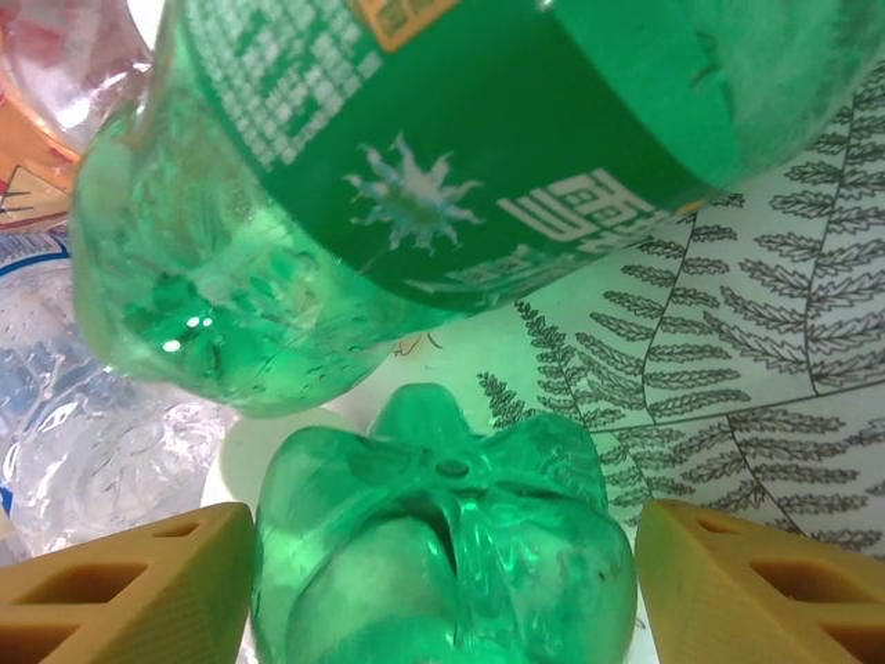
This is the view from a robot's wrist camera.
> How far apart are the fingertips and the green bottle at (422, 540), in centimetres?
That's about 2.5 centimetres.
